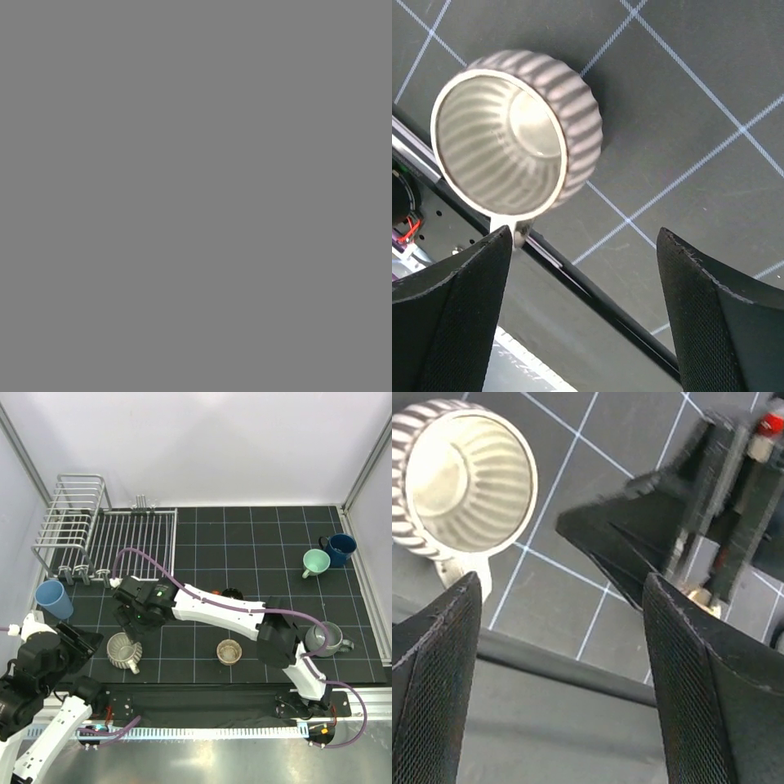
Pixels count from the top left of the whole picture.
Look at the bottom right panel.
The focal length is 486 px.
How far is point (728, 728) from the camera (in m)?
0.07
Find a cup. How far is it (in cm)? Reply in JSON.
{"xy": [450, 478], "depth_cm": 34.7}
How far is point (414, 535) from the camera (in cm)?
27.0
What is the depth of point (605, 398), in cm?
43.3
